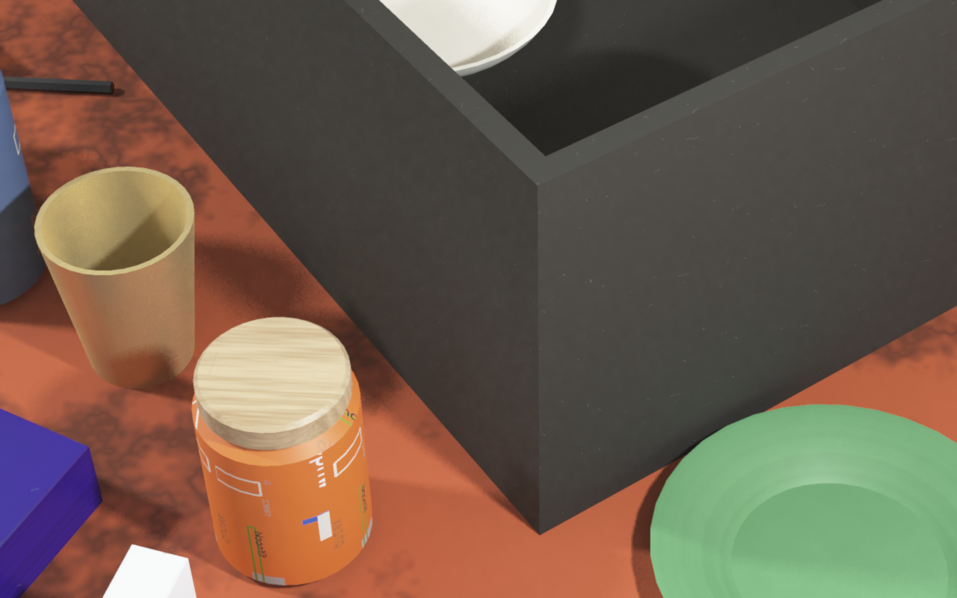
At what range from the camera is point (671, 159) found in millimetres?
806

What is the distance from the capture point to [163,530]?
0.931 metres

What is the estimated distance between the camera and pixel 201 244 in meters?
1.069

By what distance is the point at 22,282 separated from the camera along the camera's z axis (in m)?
1.032

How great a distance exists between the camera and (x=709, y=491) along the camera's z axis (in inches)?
36.35

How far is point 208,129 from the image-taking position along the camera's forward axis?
3.602 ft

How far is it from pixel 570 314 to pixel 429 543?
6.06 inches

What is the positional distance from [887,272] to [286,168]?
0.307 metres

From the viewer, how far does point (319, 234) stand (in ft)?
3.319

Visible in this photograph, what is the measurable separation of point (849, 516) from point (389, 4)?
0.392 meters

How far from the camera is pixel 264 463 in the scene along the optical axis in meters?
0.839

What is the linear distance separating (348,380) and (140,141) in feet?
1.110

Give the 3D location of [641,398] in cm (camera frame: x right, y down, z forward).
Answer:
(7.5, 4.6, 90.2)

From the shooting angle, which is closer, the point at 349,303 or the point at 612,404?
the point at 612,404

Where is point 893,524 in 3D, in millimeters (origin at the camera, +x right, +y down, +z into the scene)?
(193, 105, 917)

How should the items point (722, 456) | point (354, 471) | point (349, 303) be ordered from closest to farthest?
point (354, 471) → point (722, 456) → point (349, 303)

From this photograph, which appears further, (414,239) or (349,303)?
(349,303)
